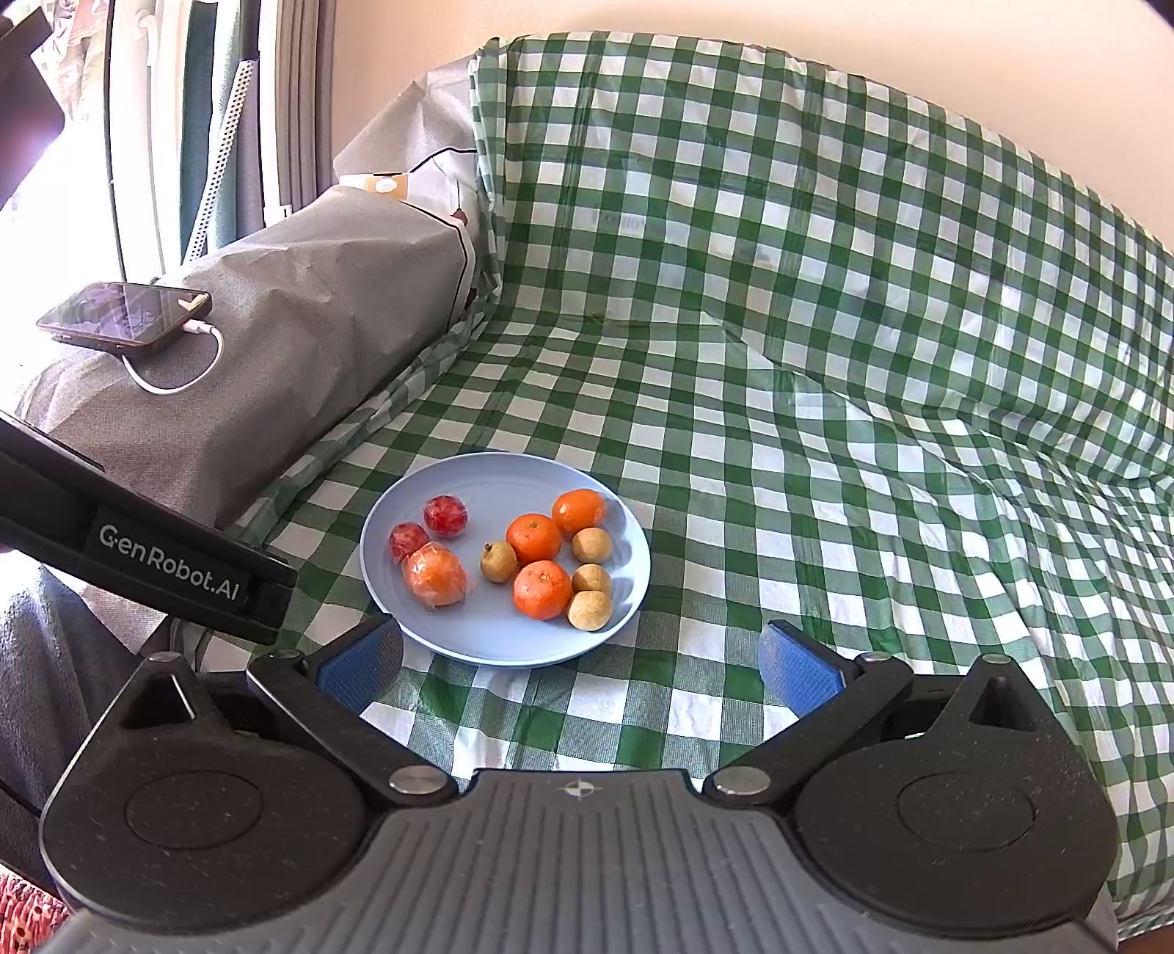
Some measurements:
Prompt: If the orange fruit near 540,584 slides left in the image, does the sideways gap between it and the phone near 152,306 get smaller?
Response: yes

Prompt: From the camera, which is not to the right of the other, the phone or the orange fruit near 540,584?
Response: the phone

Prompt: In which direction, left or right, would the checked cloth near 862,359 travel across the frame if it were brought toward the middle?
Response: left

Prompt: If a label said the orange fruit near 540,584 is longer than the light blue plate near 483,630, would the label be inaccurate?
Response: yes

